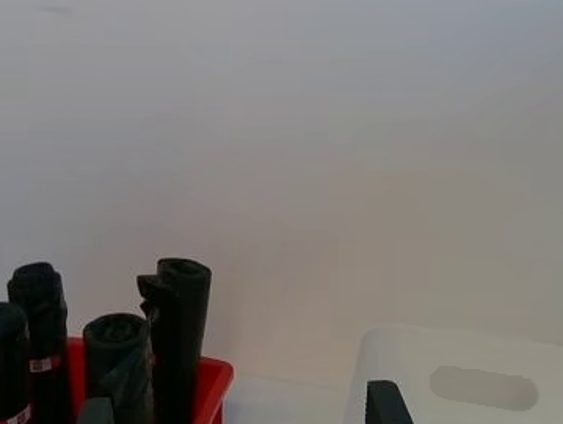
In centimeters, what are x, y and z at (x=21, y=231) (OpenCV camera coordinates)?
(-27.9, 2.1, 63.9)

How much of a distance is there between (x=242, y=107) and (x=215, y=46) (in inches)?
2.26

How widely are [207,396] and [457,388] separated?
0.20 meters

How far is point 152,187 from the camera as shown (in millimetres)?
588

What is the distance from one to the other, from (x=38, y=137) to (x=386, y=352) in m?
0.39

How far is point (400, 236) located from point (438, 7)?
0.623 feet

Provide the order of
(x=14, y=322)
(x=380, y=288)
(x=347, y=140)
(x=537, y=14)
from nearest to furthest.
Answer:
(x=14, y=322), (x=537, y=14), (x=347, y=140), (x=380, y=288)

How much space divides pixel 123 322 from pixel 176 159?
22.9cm

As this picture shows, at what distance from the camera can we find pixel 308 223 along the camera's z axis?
0.56 m

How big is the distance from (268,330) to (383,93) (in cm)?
25.2

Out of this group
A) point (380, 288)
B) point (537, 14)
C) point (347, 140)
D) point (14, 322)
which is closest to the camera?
point (14, 322)

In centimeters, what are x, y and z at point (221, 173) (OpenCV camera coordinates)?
(-5.6, -3.5, 56.8)

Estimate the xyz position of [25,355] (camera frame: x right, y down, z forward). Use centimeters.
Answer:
(-16.5, 9.3, 38.5)

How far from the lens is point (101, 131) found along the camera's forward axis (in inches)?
22.92

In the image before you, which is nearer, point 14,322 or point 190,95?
point 14,322

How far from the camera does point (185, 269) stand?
46.4 cm

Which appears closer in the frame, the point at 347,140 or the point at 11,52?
the point at 347,140

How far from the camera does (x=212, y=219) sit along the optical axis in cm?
58.4

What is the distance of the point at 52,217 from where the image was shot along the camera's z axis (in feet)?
2.05

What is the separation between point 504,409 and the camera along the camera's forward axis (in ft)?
1.61

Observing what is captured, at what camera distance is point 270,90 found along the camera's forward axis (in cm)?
53.4

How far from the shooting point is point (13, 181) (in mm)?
620
